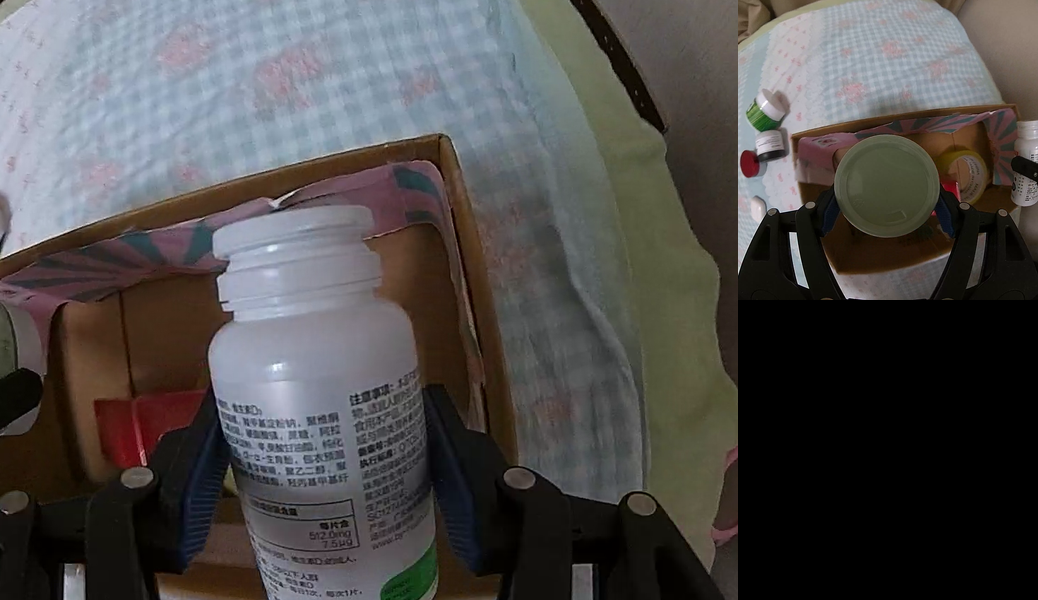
### What distance is the white bottle at (324, 438) from the camera at? No need to be exact.
8 cm or so.

### In this picture, how far from the camera is the spot at (94, 10)? No need to be exact.
About 30 cm.

### closest to cam between the spot at (498, 537) and the spot at (114, 276)?
The spot at (498, 537), by the look of it.

### Where along the depth axis is the spot at (192, 156), counting from the camera? No need to be exact.
The spot at (192, 156) sits about 26 cm away.

### Can you tell how far the spot at (366, 168) is from the camera? No need to be exact.
Somewhere near 15 cm.

